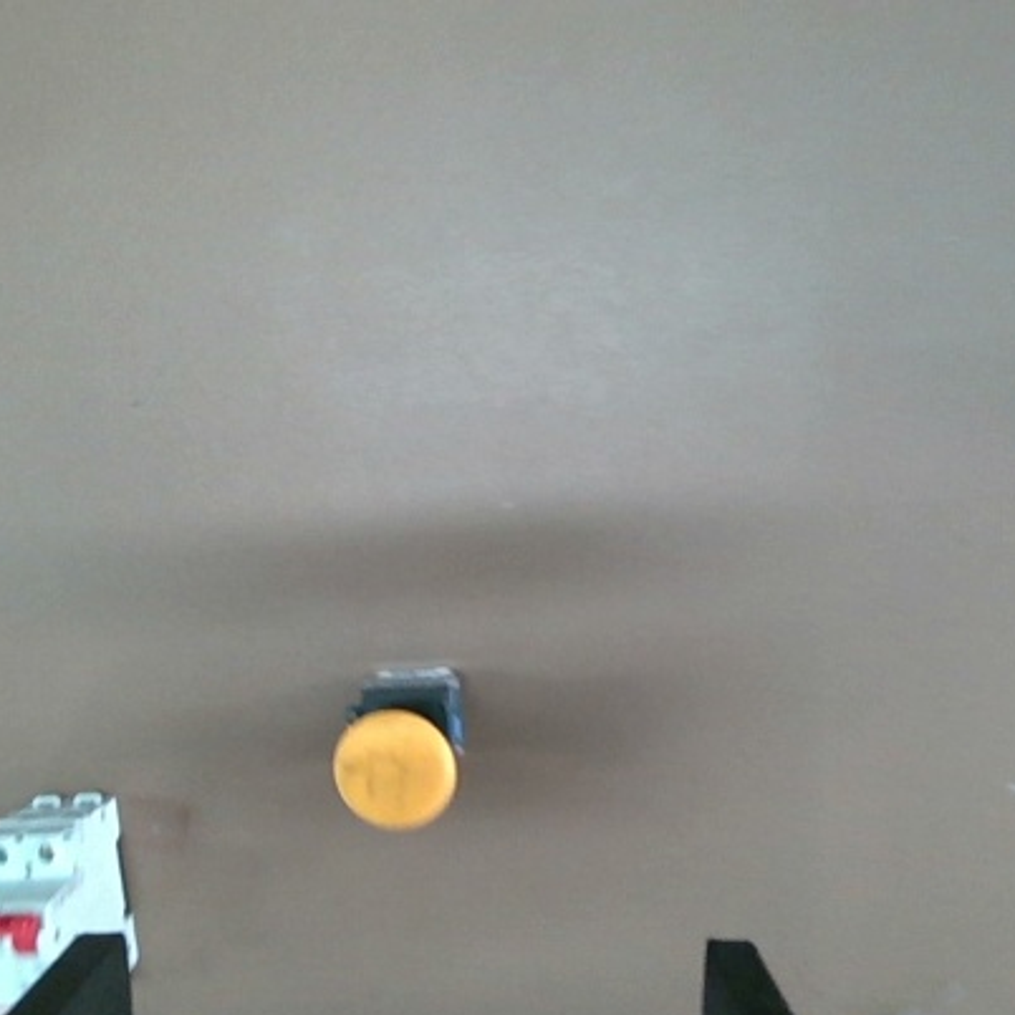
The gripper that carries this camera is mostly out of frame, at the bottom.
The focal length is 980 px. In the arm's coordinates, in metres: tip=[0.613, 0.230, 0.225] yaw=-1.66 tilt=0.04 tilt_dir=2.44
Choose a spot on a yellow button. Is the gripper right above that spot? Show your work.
Yellow button: at (392, 758)
Where the gripper would land: (472, 674)
Offset right in the picture: about -0.023 m
Offset up in the picture: about -0.011 m
Picture right, in the arm's axes = (cos(yaw), sin(yaw)) = (cos(-1.66), sin(-1.66)) = (-0.089, -0.996)
Picture up, in the arm's axes = (-sin(yaw), cos(yaw)) = (0.996, -0.089)
Move = offset right * picture right + offset up * picture up = -0.023 * (-0.089, -0.996) + (-0.011) * (0.996, -0.089) = (-0.009, 0.024) m
New position = tip + move = (0.613, 0.230) + (-0.009, 0.024) = (0.604, 0.254) m
Length of the move = sqrt((-0.009)^2 + 0.024^2) = 0.026 m
Lined up (within 0.02 m)? 0.026 >= 0.02, so no
